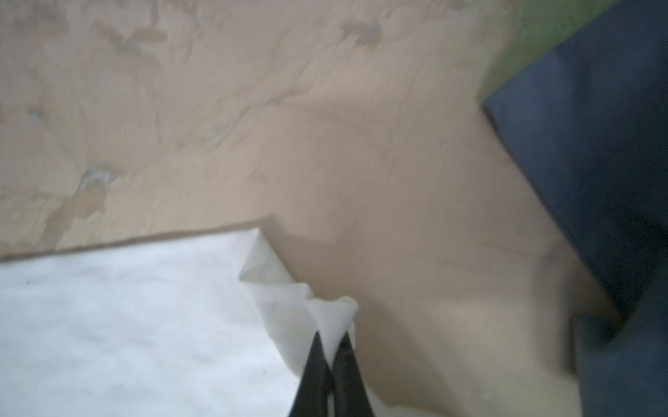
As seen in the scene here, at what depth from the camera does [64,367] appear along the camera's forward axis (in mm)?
122

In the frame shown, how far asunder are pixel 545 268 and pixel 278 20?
0.190m

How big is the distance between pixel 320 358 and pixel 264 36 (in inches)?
5.97

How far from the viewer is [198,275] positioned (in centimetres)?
12.7

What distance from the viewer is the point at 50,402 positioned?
120 millimetres

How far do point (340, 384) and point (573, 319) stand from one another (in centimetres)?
13.3

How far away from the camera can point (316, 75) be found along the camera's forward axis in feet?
0.451

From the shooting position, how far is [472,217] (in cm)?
13.1

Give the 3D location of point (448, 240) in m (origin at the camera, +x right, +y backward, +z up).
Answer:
(0.059, -0.130, -0.016)

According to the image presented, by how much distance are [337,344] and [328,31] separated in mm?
147

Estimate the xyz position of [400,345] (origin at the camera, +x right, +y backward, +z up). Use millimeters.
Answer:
(34, -125, -65)

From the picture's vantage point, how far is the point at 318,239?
0.130 metres

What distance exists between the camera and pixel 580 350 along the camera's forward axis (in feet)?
0.377

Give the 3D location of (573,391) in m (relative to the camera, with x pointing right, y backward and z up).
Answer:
(0.118, -0.124, -0.085)

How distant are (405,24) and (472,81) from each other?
1.86 inches

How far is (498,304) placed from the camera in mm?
127

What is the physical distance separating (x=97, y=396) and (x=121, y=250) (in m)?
0.068

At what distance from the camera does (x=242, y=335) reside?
0.124m
